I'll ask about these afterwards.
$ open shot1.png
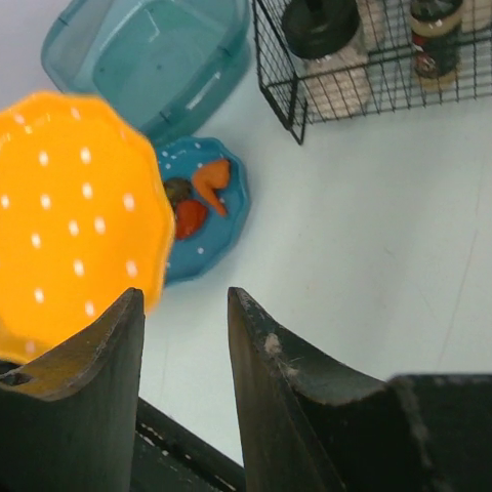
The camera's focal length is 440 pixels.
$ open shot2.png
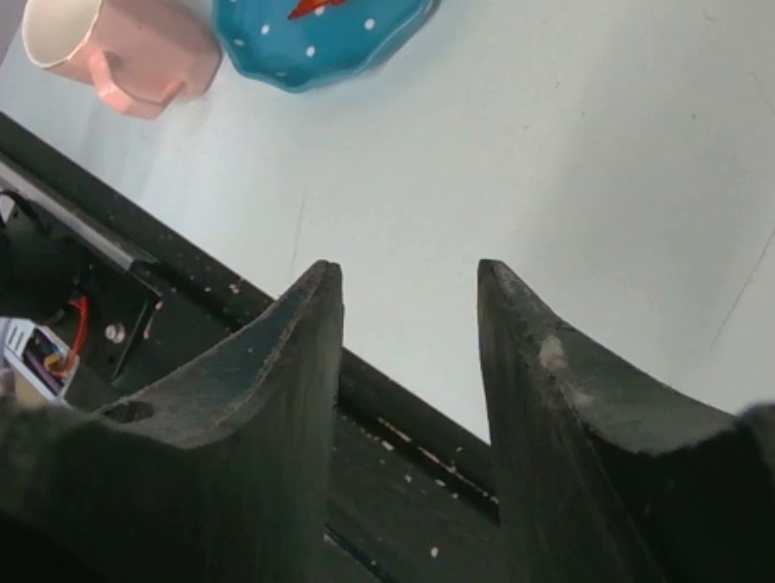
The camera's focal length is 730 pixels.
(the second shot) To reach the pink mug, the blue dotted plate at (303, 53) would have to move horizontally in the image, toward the left.
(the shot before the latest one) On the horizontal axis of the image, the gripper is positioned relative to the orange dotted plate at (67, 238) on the right.
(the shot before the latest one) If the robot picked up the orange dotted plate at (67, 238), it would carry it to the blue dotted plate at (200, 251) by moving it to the right in the frame.
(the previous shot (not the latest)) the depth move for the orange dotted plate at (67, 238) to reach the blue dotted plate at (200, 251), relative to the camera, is farther
